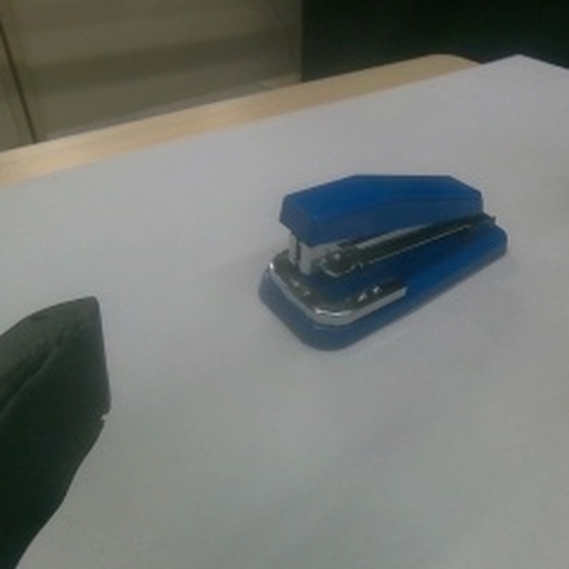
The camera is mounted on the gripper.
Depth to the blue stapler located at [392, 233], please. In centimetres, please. 24.2
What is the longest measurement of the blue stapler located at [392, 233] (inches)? 4.6
